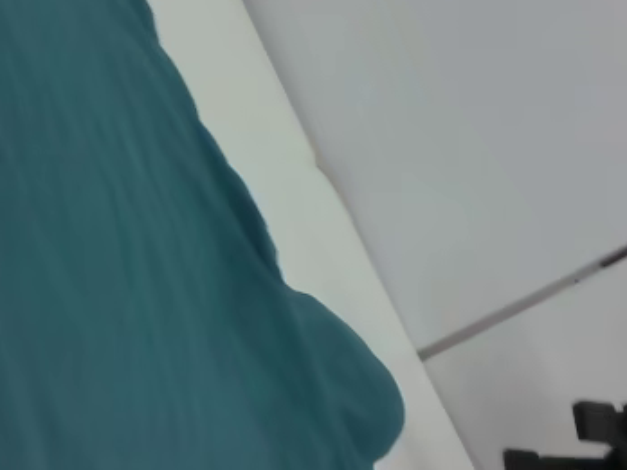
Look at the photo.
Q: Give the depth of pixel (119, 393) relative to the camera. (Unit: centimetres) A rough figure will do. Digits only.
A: 40
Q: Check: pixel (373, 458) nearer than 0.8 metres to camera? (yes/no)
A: yes
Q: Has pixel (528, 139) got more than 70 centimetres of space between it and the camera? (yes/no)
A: yes
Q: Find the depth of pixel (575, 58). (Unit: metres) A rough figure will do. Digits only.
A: 0.88
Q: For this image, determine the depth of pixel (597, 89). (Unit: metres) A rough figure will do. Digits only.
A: 0.88
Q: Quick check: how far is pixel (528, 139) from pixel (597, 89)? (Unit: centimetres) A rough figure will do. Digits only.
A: 6
